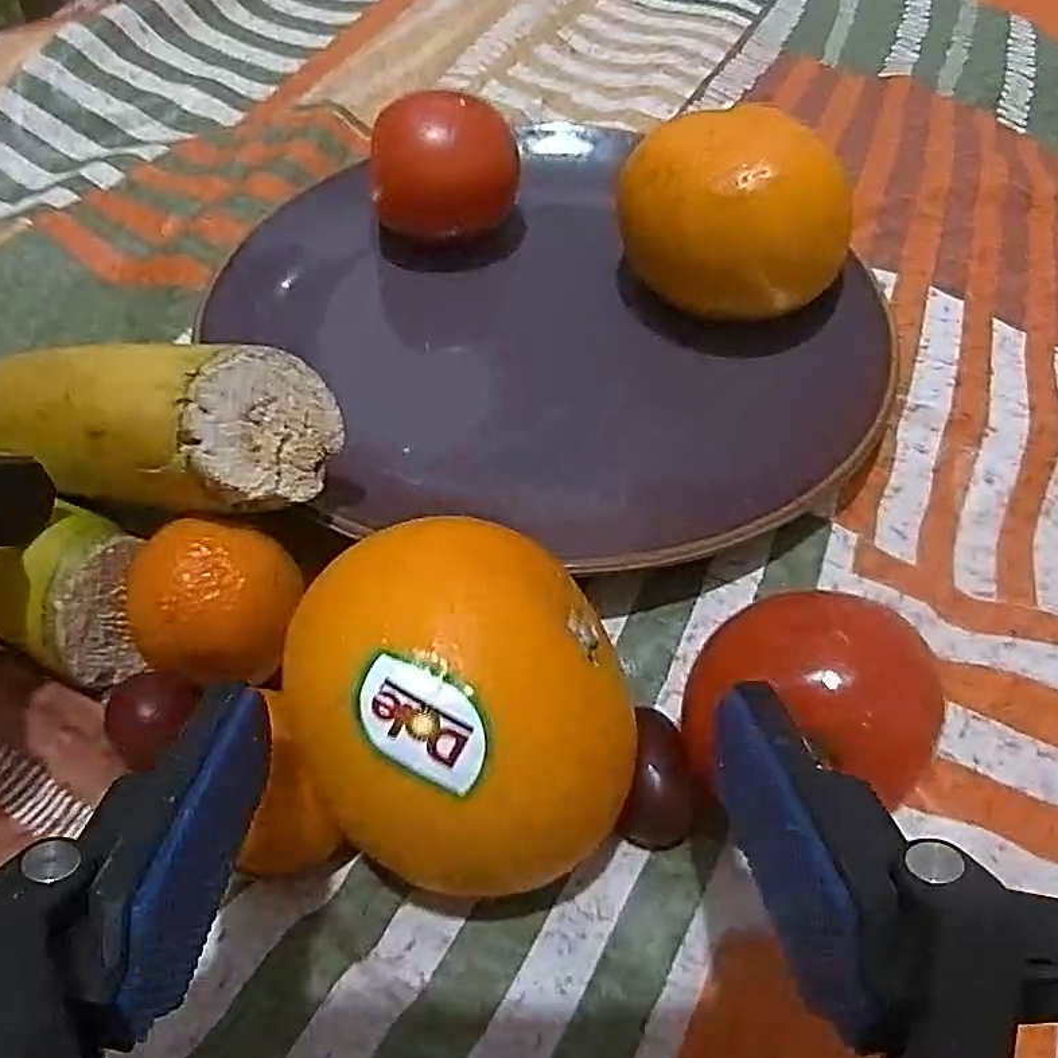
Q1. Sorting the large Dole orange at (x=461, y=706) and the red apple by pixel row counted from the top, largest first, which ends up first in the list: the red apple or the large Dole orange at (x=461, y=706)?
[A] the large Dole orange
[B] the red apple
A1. A

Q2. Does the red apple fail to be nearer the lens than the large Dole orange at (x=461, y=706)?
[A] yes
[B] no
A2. A

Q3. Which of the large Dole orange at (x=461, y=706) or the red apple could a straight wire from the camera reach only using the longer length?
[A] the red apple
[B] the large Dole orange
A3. A

